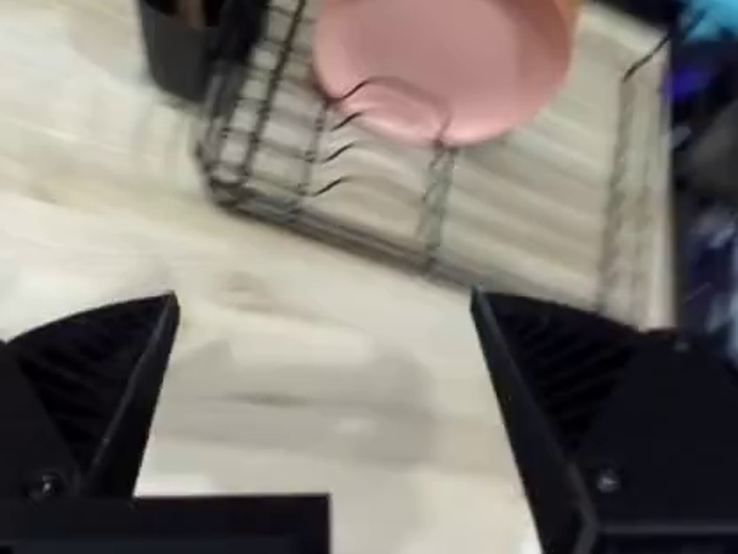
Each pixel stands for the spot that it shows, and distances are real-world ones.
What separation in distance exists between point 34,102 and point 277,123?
17.0 centimetres

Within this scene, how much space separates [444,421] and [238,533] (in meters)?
0.40

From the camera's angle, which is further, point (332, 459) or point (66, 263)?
point (332, 459)

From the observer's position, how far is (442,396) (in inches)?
19.47

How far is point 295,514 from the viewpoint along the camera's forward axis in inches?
4.08

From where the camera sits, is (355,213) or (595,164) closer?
(355,213)

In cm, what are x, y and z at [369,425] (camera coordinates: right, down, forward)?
(0.0, 10.6, 47.0)

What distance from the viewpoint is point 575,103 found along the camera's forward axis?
0.60m

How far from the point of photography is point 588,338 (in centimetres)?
16.6

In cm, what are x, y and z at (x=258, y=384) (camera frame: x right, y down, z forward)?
(-7.7, 7.4, 44.5)

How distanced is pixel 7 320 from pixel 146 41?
19.4 centimetres

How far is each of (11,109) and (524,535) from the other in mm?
472

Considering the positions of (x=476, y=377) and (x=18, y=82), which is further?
(x=476, y=377)

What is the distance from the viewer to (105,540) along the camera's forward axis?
0.329 feet

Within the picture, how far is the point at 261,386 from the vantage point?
446mm

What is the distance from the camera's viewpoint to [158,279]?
1.418ft

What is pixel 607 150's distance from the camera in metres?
0.61
